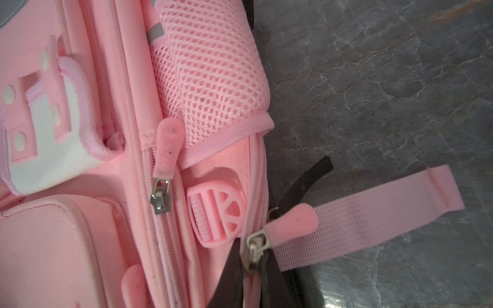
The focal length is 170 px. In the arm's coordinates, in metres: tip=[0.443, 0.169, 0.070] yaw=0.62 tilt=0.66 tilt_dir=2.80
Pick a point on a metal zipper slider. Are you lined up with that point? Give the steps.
Metal zipper slider: at (254, 250)
Where the gripper would land if lowered vertically: (277, 218)
Error right in the picture ≈ 0.008 m (measured parallel to the ground, though from here the point appears left of the landing spot)
Error up in the picture ≈ 0.008 m (measured parallel to the ground, though from here the point appears below the landing spot)
Picture right, in the arm's axes = (cos(yaw), sin(yaw)) = (cos(0.62), sin(0.62)) = (0.814, 0.581)
Picture up, in the arm's axes = (-sin(yaw), cos(yaw)) = (-0.581, 0.814)
Move = error right · picture right + error up · picture up = 0.008 · (0.814, 0.581) + 0.008 · (-0.581, 0.814) = (0.002, 0.011) m
Goal = tip + move = (0.443, 0.169) + (0.002, 0.011) = (0.445, 0.180) m
Length of the move = √(0.002² + 0.011²) = 0.011 m
Lined up (within 0.02 m)? 0.011 < 0.02, so yes
